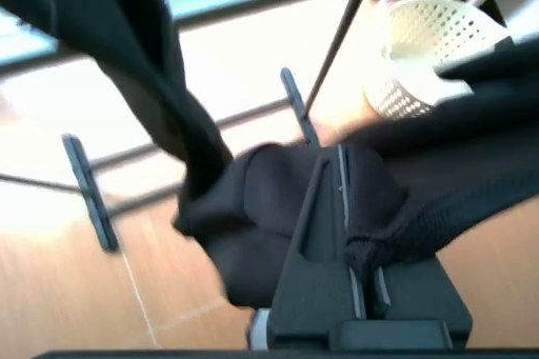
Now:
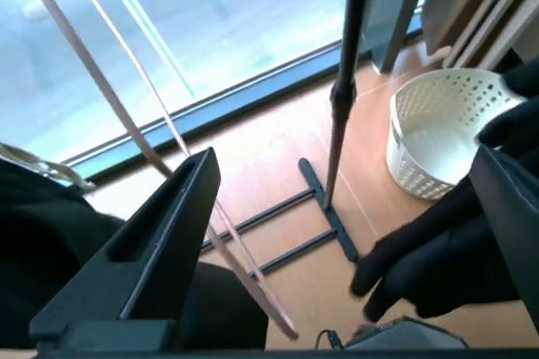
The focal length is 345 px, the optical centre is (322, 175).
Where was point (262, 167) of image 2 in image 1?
[244, 69]
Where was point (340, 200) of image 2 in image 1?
[316, 113]
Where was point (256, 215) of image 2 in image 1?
[234, 114]
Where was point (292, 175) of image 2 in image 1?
[274, 81]
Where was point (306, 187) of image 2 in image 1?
[286, 96]
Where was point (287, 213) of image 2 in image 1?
[265, 117]
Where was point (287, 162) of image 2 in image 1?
[271, 68]
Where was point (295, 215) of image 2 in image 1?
[272, 120]
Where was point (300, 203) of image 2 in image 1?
[278, 110]
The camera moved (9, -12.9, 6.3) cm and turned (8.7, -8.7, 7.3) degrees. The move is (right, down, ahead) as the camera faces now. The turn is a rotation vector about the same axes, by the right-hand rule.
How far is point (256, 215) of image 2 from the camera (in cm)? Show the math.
Same point in image 1: (234, 114)
Lens distortion: small
With the camera's turn undone = (234, 114) rotated by (-8.7, 8.7, -7.3) degrees = (285, 176)
Parallax in y = 176 − 215 = -39 px
Pixels from centre = 176 − 175 = 1 px
Depth = (focal length × move down − pixels from centre × move ahead) / parallax = (345 × (-12.9) − 1 × 6.3) / (-39) = (-4450.5 − 6.3) / (-39) = -4456.8 / (-39) = 114.3 cm
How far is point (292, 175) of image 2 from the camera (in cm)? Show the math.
Same point in image 1: (274, 81)
Lens distortion: small
With the camera's turn undone = (274, 81) rotated by (-8.7, 8.7, -7.3) degrees = (319, 139)
Parallax in y = 139 − 175 = -36 px
Pixels from centre = 139 − 175 = -36 px
Depth = (focal length × move down − pixels from centre × move ahead) / parallax = (345 × (-12.9) − (-36) × 6.3) / (-36) = (-4450.5 − (-226.8)) / (-36) = -4223.7 / (-36) = 117.3 cm
